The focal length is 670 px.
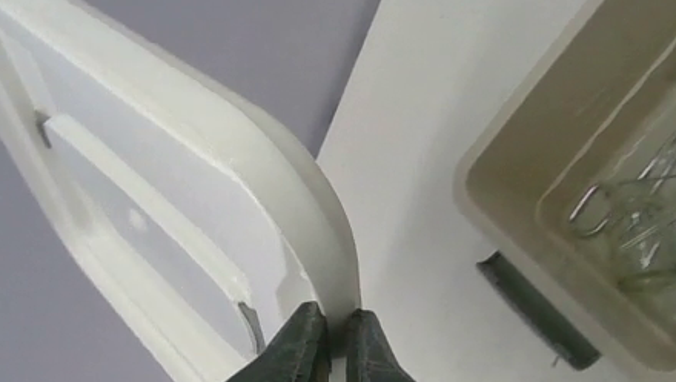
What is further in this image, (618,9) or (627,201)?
(627,201)

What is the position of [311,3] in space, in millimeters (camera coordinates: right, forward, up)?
(-27, 713, 194)

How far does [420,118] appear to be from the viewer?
695mm

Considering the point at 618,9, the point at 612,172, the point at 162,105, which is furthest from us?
the point at 612,172

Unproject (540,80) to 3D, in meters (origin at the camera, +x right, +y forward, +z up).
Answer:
(0.140, 0.462, 0.076)

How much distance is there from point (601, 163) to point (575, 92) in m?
0.090

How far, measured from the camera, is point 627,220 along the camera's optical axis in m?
0.529

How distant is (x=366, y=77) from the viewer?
0.759m

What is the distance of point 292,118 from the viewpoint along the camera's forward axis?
74.3cm

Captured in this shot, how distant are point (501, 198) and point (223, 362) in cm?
31.4

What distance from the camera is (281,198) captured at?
0.437 ft

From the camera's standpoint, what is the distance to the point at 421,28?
72.2 centimetres

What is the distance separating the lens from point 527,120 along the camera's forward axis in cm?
48.2

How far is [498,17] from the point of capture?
26.05 inches

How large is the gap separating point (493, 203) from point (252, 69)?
1.024 ft

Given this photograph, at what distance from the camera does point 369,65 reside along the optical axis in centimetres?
75.9

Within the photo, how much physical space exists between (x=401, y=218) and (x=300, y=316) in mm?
555

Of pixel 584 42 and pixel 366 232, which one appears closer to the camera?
pixel 584 42

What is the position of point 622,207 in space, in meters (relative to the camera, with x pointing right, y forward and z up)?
(0.233, 0.534, -0.014)

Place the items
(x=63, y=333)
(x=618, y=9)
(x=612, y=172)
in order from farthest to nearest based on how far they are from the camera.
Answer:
(x=63, y=333) → (x=612, y=172) → (x=618, y=9)

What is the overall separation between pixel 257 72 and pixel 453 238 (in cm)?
26.0

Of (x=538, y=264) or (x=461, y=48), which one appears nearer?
(x=538, y=264)

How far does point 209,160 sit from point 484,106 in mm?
543
